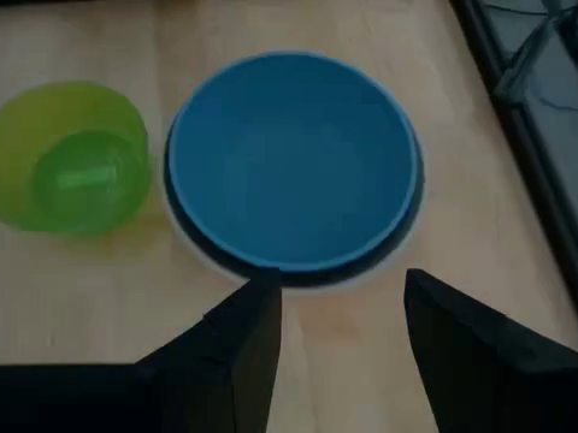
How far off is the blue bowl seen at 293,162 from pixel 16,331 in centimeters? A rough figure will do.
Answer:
23 centimetres
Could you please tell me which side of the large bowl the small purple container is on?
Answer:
The small container is actually yellow-green rather than purple, and it is to the left of the large bowl.
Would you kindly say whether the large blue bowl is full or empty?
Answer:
The large blue bowl looks empty.
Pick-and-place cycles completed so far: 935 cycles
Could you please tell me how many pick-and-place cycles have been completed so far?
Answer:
So far, 935 cycles have been completed.
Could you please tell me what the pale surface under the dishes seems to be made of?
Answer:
The surface appears to be made of light-coloured wood.
